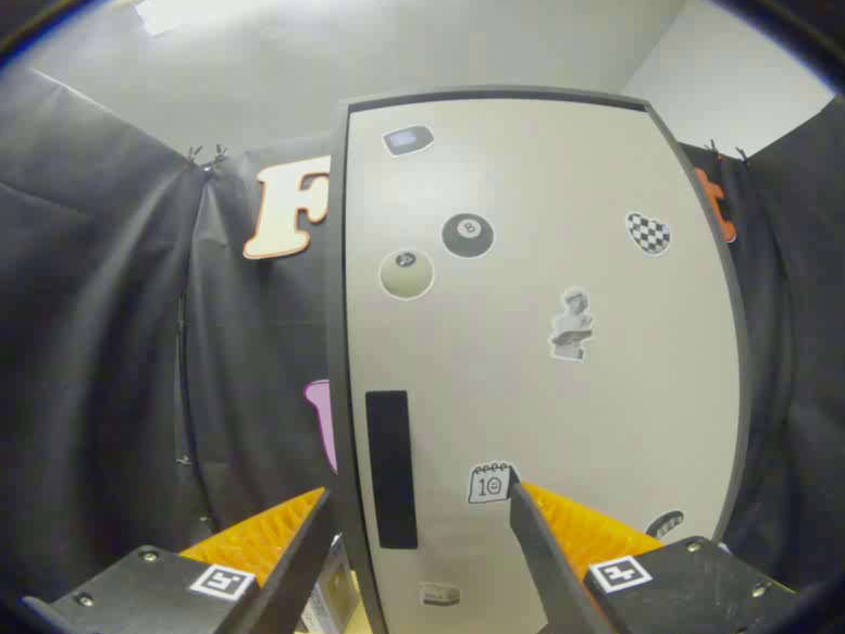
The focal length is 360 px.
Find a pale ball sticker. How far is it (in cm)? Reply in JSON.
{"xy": [407, 272], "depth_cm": 26.5}
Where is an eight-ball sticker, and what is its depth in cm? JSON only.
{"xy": [468, 234], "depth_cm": 26.5}
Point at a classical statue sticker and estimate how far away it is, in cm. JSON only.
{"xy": [572, 325], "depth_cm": 25.1}
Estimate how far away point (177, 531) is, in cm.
58.4
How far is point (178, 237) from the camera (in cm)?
67.7
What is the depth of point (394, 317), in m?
0.26
